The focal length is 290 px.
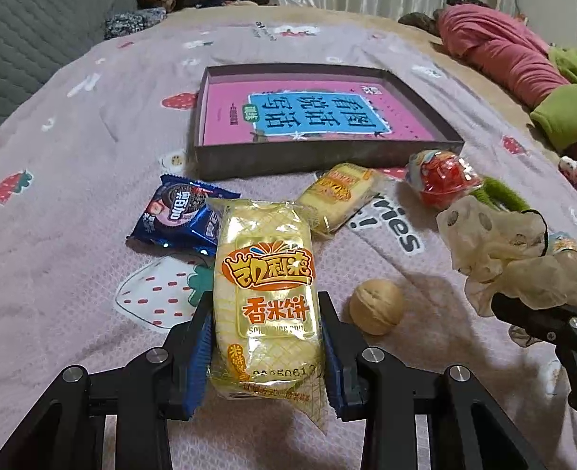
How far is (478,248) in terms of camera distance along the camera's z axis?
11.0 centimetres

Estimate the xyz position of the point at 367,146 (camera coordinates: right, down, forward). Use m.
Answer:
(0.079, -0.086, 0.273)

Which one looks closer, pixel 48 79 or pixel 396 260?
pixel 396 260

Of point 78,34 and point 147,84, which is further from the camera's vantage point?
point 78,34

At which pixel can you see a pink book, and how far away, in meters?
(311,112), 0.349 meters

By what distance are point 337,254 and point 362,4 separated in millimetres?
2868

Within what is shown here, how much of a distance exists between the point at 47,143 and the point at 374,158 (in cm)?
40.8

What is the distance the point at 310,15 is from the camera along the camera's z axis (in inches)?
39.75

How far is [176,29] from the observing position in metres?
0.68

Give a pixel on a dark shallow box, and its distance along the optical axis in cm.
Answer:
(320, 160), 27.5 cm

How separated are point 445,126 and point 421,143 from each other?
8.6cm

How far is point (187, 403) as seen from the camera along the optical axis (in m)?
0.07

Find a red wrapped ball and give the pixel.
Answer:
(443, 179)

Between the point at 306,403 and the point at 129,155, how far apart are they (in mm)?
285

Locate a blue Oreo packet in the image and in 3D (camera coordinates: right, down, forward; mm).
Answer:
(178, 216), at (-76, -12, 192)

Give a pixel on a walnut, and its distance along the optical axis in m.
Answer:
(376,306), 0.159 m

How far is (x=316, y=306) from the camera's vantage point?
0.350ft

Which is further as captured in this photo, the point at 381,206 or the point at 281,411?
the point at 381,206

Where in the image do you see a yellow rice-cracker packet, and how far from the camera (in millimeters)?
(266, 273), 110 millimeters

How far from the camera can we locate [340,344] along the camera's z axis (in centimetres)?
8.9

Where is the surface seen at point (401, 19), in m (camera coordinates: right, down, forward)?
(0.749, -1.341, 1.378)

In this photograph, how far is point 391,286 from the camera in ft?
0.55

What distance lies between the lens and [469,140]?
0.34 meters
